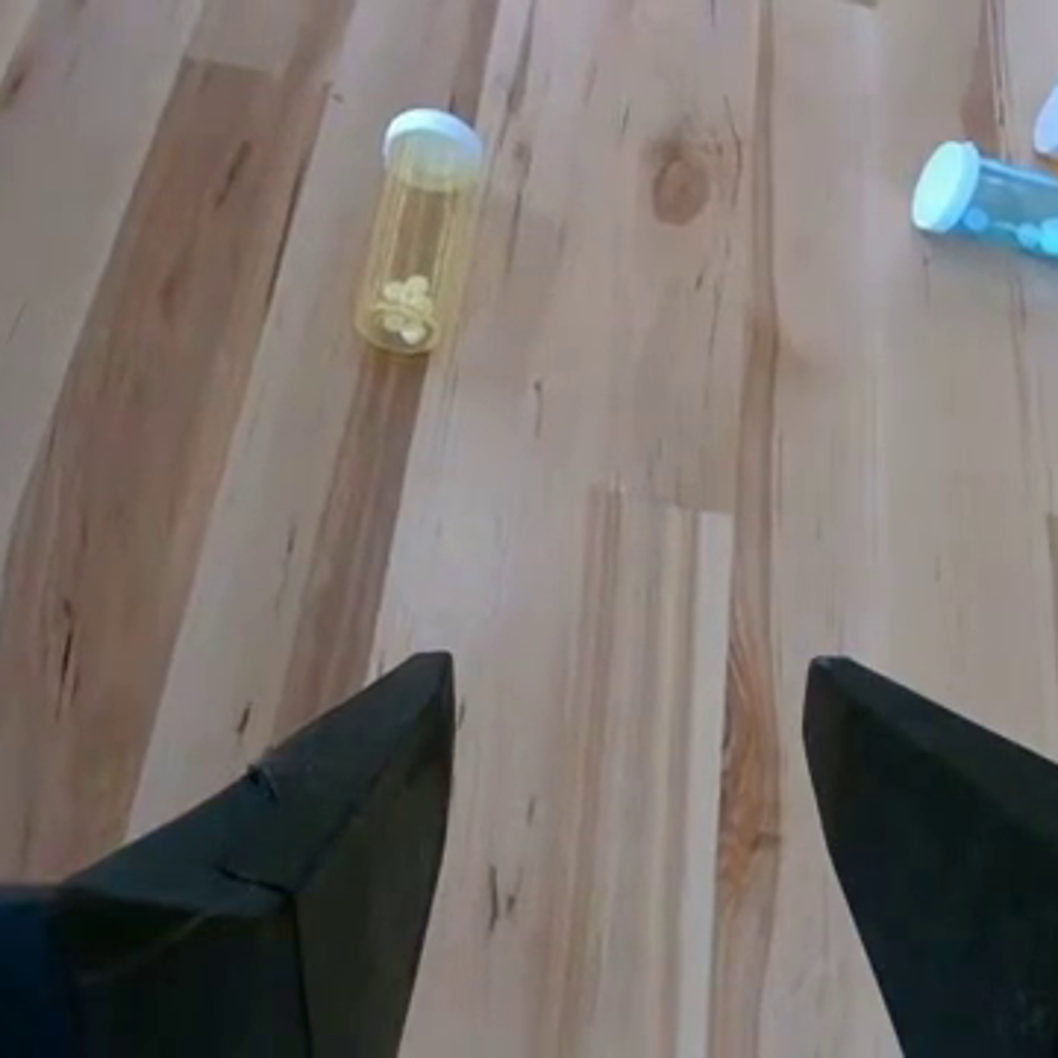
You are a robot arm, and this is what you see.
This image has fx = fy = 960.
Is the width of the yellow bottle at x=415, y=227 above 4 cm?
no

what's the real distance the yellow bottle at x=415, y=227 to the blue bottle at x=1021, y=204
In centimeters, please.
roughly 18.6 cm

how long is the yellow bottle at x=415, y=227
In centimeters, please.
roughly 6.5 cm

